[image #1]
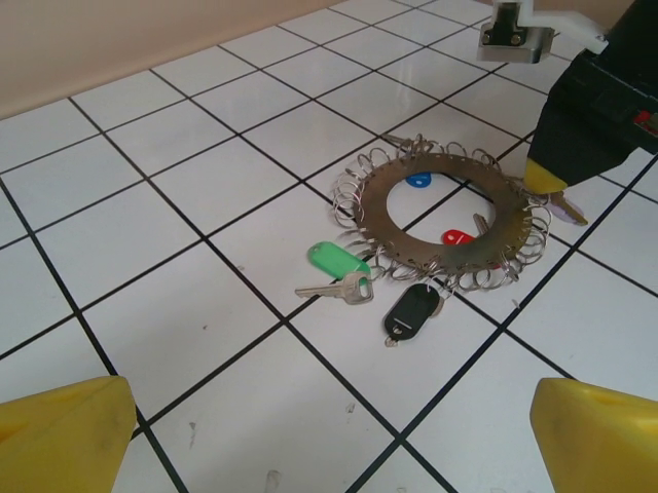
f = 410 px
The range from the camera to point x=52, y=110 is 0.444m.
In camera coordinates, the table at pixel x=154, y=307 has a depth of 0.275m.
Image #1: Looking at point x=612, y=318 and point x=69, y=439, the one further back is point x=612, y=318.
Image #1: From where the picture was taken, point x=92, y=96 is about 0.462m away.
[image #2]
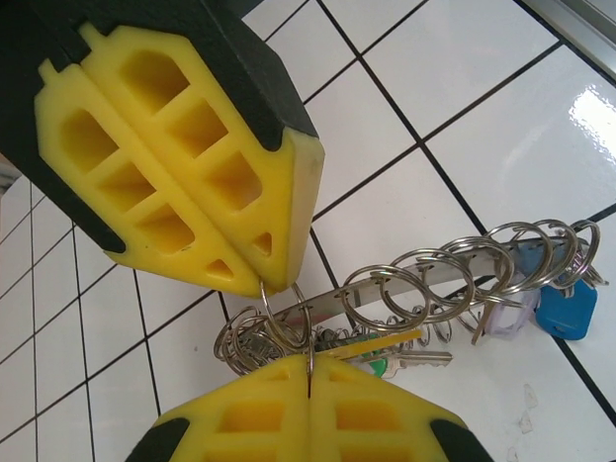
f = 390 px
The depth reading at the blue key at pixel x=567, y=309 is 0.190m.
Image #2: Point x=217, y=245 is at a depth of 0.088m.
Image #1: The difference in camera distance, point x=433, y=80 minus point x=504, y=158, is 0.098m.
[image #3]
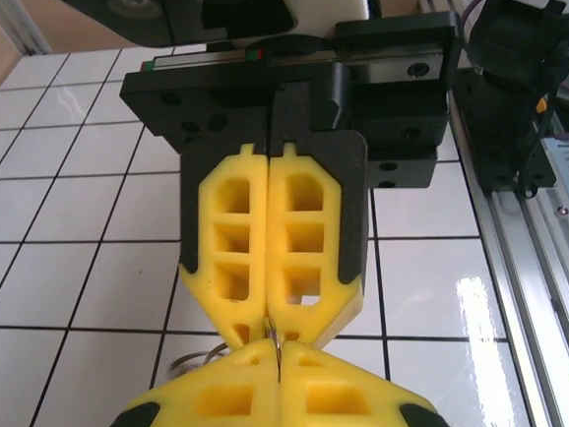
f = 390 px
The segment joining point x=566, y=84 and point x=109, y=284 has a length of 0.568m.
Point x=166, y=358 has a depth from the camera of 0.343m.
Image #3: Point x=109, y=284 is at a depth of 0.395m.
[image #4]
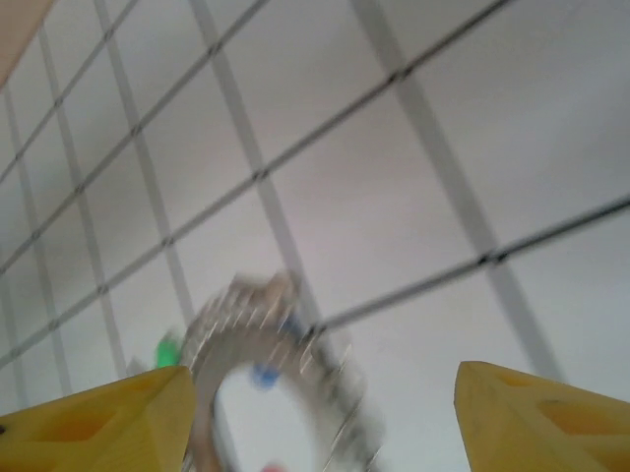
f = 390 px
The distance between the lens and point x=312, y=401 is 0.219m.
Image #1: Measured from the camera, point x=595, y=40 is 0.220m away.
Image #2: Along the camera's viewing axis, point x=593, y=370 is 0.188m out.
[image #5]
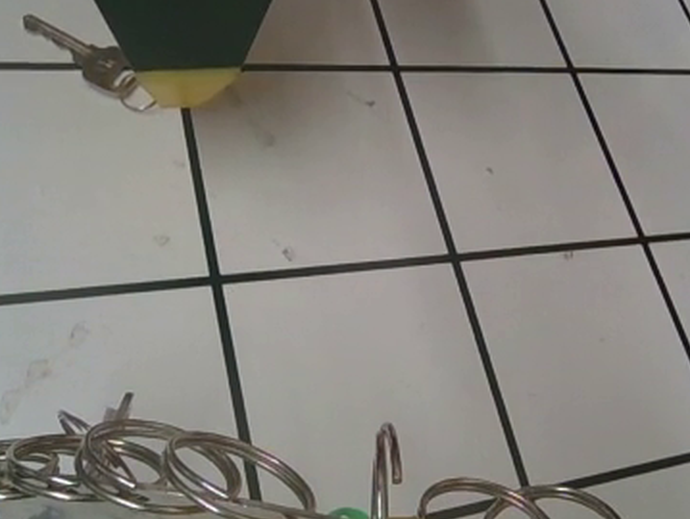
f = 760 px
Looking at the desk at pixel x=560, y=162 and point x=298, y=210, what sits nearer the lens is point x=298, y=210.
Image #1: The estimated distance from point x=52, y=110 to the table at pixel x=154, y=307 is 0.316m.
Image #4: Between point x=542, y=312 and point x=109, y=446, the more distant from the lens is point x=542, y=312.
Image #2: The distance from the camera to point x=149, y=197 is 0.084m.
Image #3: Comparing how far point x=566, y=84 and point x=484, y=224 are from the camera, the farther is point x=566, y=84.
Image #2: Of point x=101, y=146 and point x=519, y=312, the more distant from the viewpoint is point x=519, y=312.
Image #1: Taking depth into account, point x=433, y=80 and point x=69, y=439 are 0.496m apart.
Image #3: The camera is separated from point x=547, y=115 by 0.375m.
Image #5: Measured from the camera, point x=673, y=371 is 0.321m away.
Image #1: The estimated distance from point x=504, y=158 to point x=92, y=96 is 0.453m.
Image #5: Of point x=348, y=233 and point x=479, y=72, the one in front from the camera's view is point x=348, y=233.
